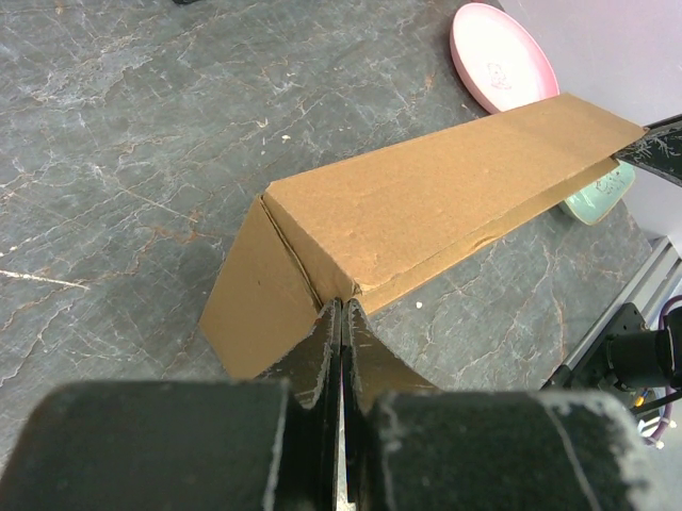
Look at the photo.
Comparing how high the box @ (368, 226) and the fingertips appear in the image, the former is higher.
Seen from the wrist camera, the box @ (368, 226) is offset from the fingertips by 1.0 centimeters to the right.
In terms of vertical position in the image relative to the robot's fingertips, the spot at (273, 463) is further down.
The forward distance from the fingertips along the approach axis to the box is 2.9 centimeters.
